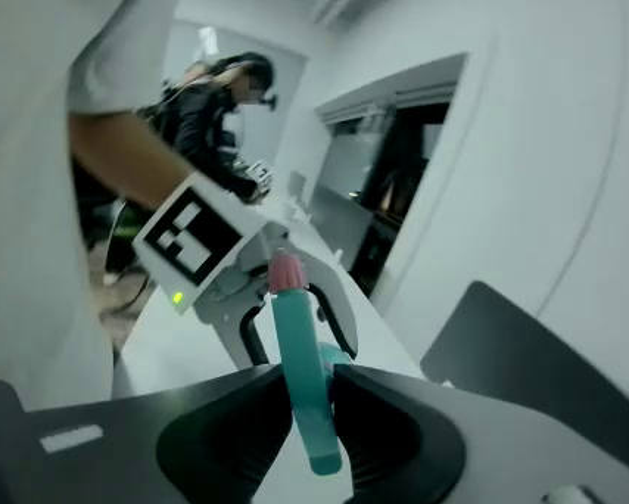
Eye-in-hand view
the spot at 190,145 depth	0.594 m
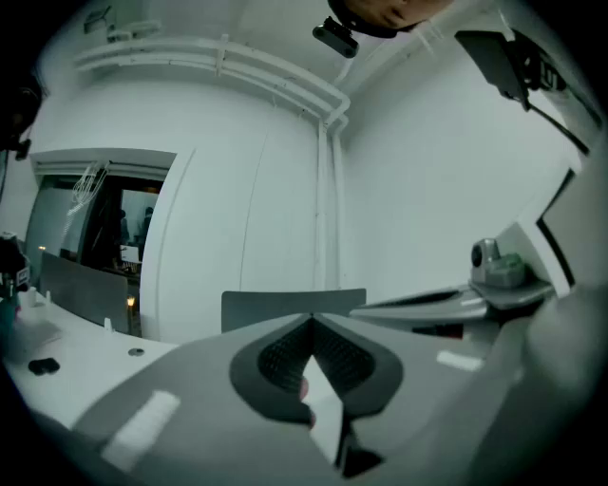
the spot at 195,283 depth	0.620 m
